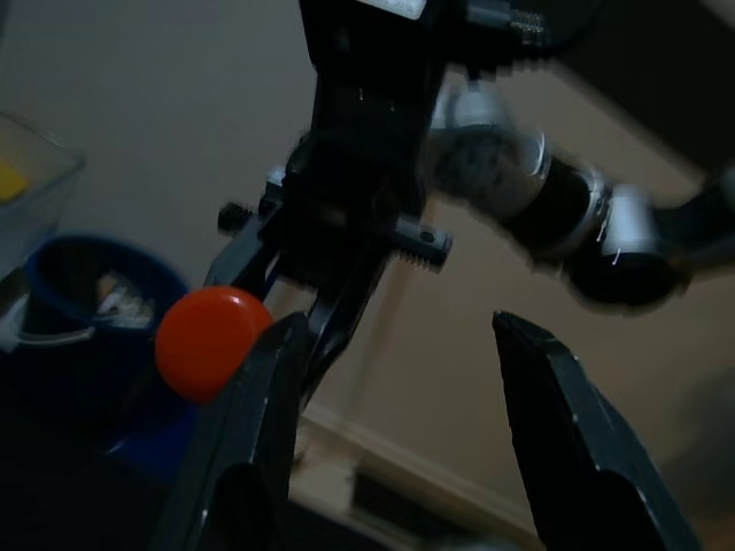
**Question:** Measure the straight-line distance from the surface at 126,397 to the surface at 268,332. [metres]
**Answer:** 0.966 meters

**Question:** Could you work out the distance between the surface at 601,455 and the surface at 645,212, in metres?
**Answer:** 0.269 meters

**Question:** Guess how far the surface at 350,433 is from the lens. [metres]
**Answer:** 1.094 meters

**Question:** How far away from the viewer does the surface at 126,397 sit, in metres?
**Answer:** 0.907 meters

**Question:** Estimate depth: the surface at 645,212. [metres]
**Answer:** 0.289 meters

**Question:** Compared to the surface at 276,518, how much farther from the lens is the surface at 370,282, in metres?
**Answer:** 0.093 meters

